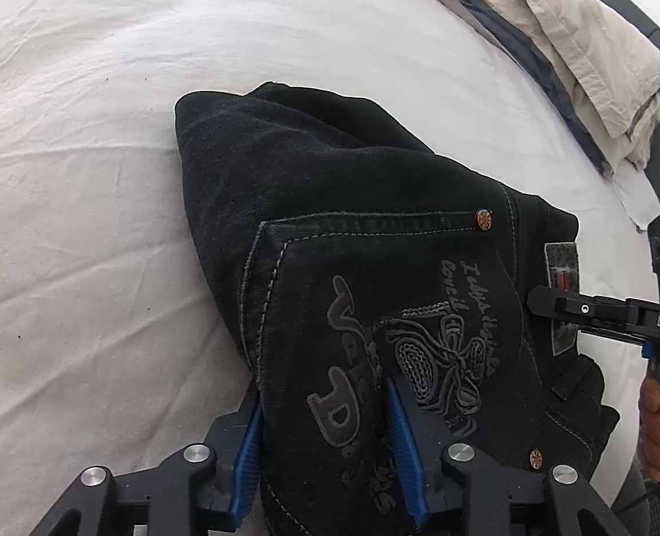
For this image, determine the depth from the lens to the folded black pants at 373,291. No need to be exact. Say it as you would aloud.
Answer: eleven centimetres
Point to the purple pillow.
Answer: not in the image
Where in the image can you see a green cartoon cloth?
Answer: can't see any green cartoon cloth
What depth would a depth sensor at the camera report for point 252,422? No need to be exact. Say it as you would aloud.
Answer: nine centimetres
